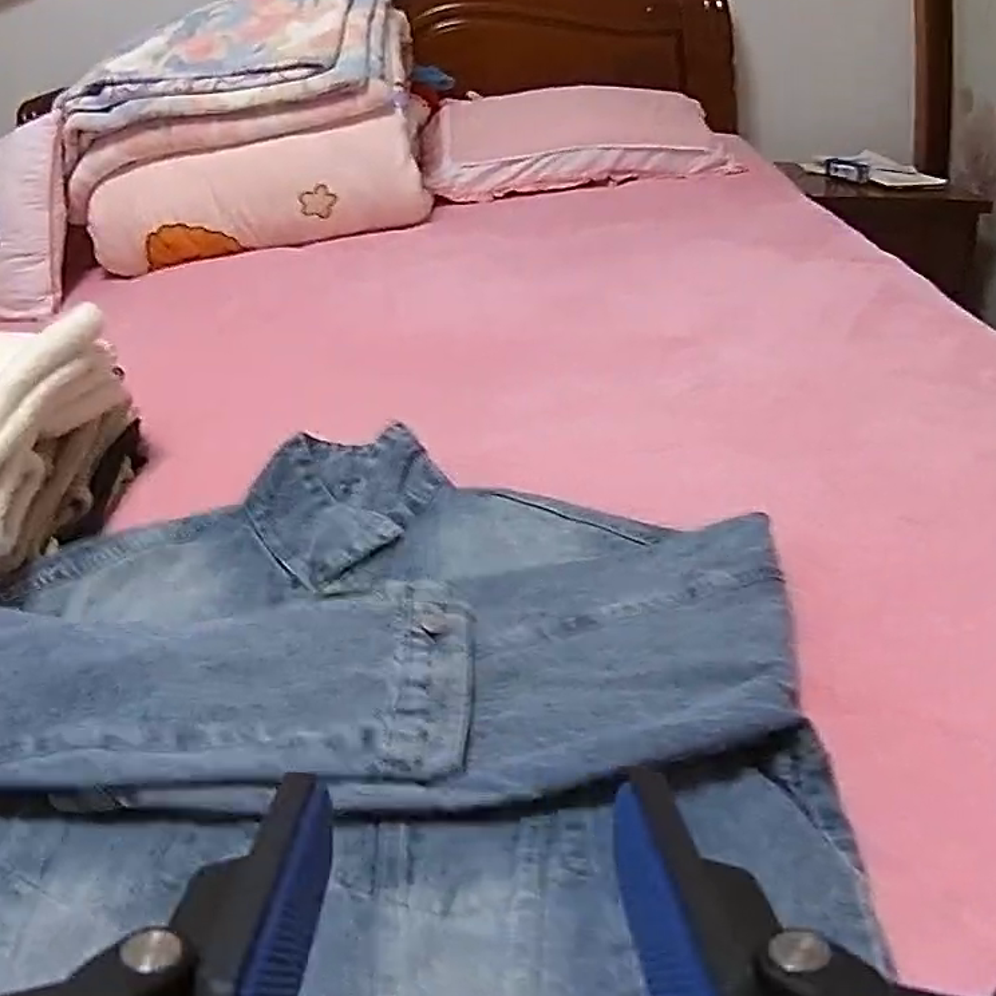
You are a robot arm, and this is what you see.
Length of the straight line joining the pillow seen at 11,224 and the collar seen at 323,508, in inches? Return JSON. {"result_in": 44.1}
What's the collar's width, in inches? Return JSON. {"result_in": 5.7}
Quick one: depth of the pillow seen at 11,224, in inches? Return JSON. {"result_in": 48.5}
